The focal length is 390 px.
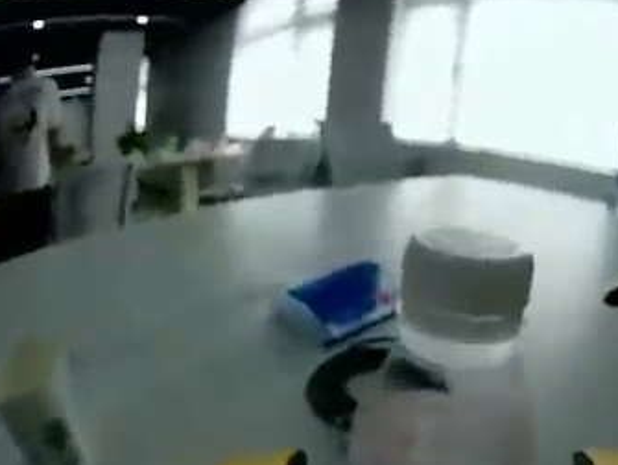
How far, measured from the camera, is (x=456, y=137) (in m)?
2.367

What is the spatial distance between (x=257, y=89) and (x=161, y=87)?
8.353 feet

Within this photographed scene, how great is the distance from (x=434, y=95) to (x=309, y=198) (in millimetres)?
1733

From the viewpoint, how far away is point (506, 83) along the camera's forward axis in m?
2.063

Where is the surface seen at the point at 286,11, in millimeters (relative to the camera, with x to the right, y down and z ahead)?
(-389, -2211, 3548)

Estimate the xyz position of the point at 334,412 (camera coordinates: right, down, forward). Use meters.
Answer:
(0.013, 0.128, 0.262)

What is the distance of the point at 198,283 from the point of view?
530 millimetres

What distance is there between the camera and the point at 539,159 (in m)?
1.971

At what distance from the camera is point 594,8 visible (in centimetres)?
155.7

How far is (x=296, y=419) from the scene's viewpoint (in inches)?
10.37

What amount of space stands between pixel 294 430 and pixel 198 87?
203.70 inches

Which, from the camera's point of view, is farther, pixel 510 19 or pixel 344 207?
pixel 510 19

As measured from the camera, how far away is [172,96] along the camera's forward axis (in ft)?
17.423

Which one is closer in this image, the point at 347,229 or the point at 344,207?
the point at 347,229

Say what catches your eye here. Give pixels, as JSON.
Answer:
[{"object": "water bottle", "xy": [439, 421]}]

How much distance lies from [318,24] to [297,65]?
427mm

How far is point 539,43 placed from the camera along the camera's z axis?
186.0 cm

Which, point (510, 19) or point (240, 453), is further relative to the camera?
point (510, 19)
